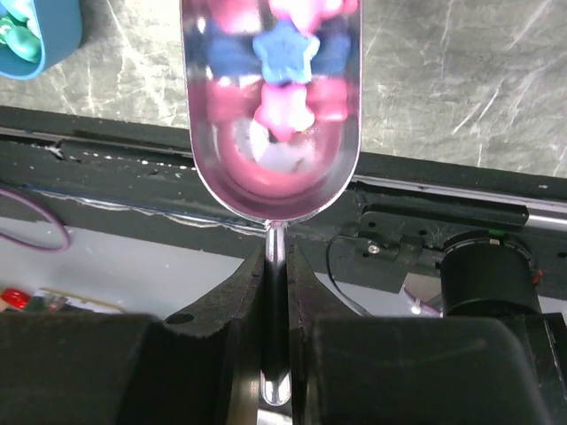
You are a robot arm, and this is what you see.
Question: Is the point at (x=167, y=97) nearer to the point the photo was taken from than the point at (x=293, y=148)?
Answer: Nope.

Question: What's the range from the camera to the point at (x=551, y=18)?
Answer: ~6.8 inches.

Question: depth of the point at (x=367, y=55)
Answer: ~8.1 inches.

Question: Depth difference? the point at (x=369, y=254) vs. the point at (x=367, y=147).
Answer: ~2.7 inches.

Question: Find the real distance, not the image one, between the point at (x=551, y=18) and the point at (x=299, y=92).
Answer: ~5.9 inches.

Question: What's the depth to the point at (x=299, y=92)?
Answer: ~4.5 inches.

